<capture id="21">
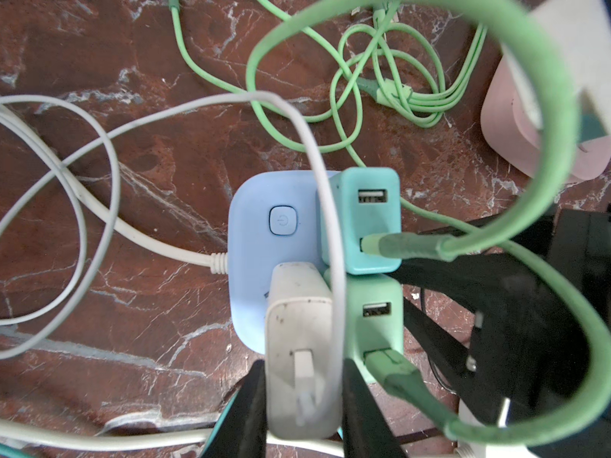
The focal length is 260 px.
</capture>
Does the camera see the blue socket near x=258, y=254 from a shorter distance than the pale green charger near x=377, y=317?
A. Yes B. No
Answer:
B
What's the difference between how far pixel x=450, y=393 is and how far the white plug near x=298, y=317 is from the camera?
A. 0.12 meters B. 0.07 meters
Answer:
A
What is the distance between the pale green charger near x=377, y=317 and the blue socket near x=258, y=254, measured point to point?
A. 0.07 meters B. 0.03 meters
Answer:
A
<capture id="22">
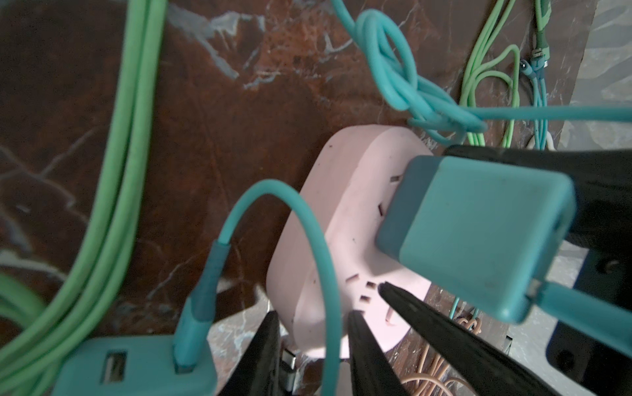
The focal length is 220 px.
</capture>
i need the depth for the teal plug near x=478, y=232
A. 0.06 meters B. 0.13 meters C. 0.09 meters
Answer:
A
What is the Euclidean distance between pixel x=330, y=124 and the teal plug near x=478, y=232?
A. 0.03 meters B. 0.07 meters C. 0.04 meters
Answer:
B
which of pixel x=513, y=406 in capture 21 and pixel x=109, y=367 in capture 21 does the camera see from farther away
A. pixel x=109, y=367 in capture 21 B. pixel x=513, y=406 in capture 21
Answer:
A
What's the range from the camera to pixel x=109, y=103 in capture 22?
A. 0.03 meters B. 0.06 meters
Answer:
B
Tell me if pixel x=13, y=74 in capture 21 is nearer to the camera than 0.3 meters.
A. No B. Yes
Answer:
B
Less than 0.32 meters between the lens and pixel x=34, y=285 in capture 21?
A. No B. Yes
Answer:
B
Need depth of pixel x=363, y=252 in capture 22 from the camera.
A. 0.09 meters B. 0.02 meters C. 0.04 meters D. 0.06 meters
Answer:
A
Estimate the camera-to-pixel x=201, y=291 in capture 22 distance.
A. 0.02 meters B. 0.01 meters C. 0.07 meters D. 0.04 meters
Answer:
C
